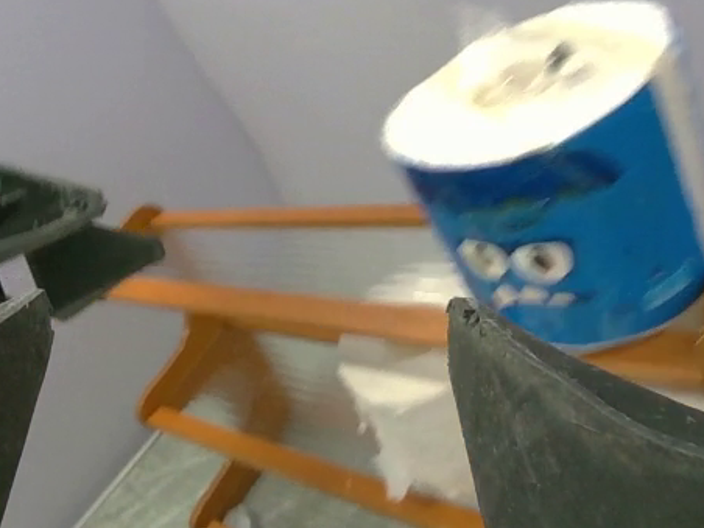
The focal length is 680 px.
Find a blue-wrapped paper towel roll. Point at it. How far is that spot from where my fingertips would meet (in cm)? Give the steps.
Where the fingertips would meet: at (243, 311), depth: about 14.9 cm
Blue-wrapped paper towel roll: at (544, 139), depth: about 22.8 cm
Forward = object depth - fingertip depth = 22.8 - 14.9 = 7.9 cm
Right of the fingertips: about 9.9 cm
Down from the fingertips: about -4.8 cm
Total distance = sqrt(forward^2 + right^2 + down^2) = sqrt(7.9^2 + 9.9^2 + (-4.8)^2) = 13.5 cm
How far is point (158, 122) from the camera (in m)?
0.898
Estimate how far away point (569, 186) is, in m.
0.235
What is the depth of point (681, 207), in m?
0.247
